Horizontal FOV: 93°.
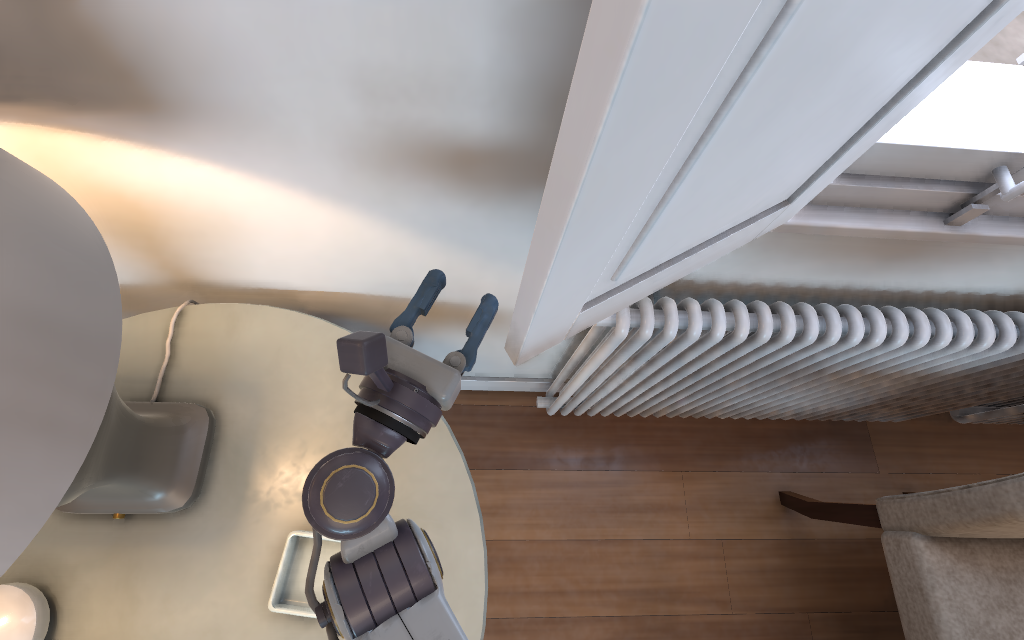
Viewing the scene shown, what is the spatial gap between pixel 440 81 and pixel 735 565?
150.6 centimetres

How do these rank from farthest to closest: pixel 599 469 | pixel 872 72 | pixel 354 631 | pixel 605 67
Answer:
pixel 599 469 > pixel 354 631 > pixel 872 72 > pixel 605 67

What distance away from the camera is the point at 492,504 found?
54.91 inches

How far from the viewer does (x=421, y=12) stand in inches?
15.06

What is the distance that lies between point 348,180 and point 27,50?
0.921ft

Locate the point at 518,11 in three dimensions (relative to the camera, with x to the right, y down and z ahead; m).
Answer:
(0.005, -0.243, 0.382)

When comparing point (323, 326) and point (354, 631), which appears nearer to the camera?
point (354, 631)

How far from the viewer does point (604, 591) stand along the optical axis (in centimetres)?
134.0

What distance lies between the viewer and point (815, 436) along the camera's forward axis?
5.123ft

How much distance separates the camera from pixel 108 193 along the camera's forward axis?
1.971ft

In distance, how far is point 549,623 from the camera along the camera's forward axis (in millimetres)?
1299

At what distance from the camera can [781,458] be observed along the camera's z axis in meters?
1.524

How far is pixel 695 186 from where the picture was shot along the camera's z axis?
287 millimetres

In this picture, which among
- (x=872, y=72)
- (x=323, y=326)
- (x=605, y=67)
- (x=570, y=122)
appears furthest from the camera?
(x=323, y=326)

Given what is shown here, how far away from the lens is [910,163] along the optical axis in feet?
1.966

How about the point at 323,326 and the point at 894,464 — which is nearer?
the point at 323,326

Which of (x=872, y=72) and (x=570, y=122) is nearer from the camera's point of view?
(x=570, y=122)

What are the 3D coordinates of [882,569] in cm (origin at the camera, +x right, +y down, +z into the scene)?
(109.4, 73.6, 143.1)

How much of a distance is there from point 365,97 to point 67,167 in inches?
15.11

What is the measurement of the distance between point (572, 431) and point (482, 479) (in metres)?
0.309

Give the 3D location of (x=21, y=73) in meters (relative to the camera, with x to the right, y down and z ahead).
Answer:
(-0.442, -0.222, 0.436)

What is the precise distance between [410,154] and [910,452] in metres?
1.851

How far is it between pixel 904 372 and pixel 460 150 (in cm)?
100.3
